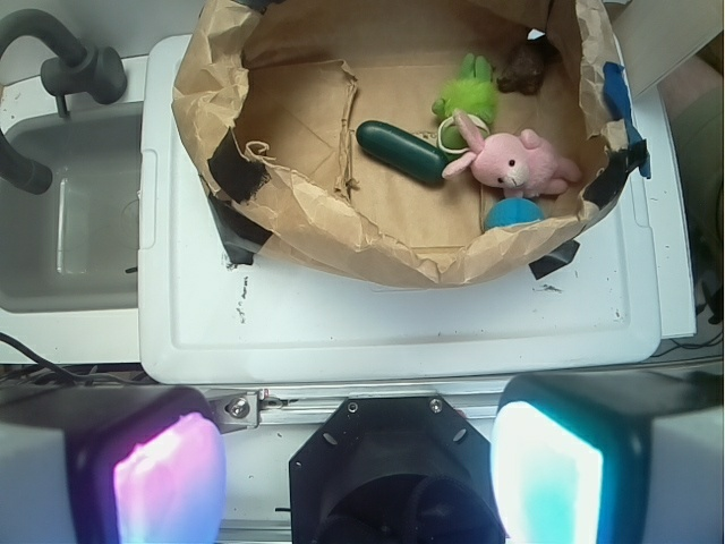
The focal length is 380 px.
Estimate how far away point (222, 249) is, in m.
0.291
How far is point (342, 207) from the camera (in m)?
0.169
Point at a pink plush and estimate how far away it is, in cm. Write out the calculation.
Position in the image: (522, 164)
Endpoints: (504, 195), (521, 132)
Span in pixels = √((521 − 504)² + (195 − 132)²) = 65 px
Physical span ≈ 4.4 cm
Depth = focal length × physical span / span in pixels = 380 × 4.4 / 65 = 25.7 cm
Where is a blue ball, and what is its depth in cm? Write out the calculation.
Position in the image: (510, 212)
Endpoints: (488, 215), (538, 206)
Span in pixels = √((538 − 488)² + (215 − 206)²) = 51 px
Physical span ≈ 3.4 cm
Depth = focal length × physical span / span in pixels = 380 × 3.4 / 51 = 25.3 cm
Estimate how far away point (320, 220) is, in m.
0.169
